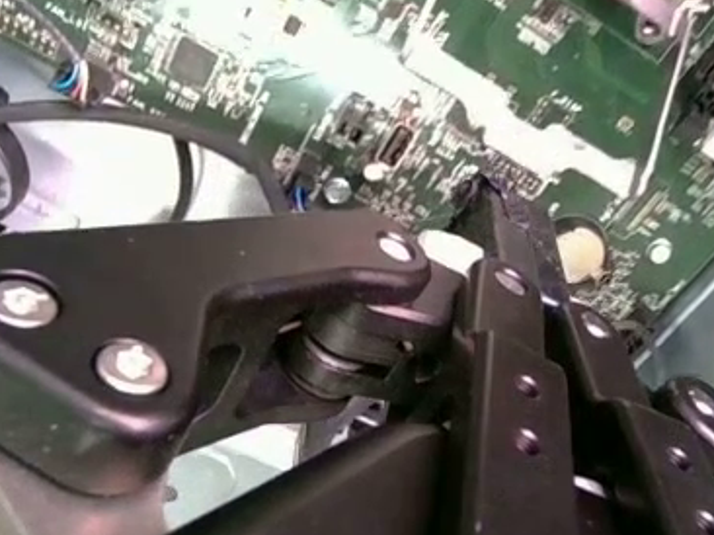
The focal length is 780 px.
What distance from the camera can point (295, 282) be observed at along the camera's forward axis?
0.101 m

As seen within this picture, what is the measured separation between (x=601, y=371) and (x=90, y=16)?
0.172 metres

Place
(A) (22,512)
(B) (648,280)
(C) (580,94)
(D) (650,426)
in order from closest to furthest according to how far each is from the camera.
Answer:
(A) (22,512) < (D) (650,426) < (C) (580,94) < (B) (648,280)

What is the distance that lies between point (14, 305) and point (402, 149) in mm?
151

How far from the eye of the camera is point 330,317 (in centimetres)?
11.1

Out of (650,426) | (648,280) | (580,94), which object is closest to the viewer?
(650,426)

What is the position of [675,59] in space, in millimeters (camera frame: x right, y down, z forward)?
(87, -57, 204)

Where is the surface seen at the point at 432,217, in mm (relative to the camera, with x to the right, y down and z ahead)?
(23, -15, 238)

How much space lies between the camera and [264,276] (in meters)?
0.099

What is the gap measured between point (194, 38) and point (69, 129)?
0.059m

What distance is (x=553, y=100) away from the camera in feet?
0.703

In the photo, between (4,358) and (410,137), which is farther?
(410,137)

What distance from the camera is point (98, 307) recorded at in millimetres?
81

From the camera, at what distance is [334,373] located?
0.373 feet

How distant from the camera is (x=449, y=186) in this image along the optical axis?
0.761ft

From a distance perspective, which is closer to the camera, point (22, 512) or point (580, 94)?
point (22, 512)

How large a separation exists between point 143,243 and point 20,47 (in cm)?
15.9

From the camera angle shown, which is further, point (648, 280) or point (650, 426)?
point (648, 280)

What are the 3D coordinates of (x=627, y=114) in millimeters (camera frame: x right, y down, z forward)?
(77, -44, 213)

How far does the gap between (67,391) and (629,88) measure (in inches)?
7.17

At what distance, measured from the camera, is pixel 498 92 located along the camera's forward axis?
0.215m

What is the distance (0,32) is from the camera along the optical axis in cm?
22.4
